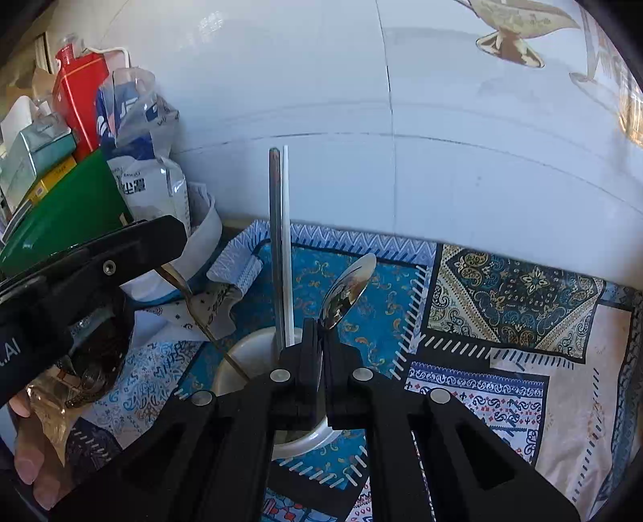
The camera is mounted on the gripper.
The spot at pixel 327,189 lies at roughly 10.2 inches from the camera.
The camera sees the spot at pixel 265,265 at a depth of 13.4 inches.
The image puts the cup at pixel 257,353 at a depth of 6.9 inches.
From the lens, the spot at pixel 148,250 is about 2.9 inches away.
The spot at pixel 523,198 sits 6.2 inches from the camera.
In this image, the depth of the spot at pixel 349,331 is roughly 10.2 inches.
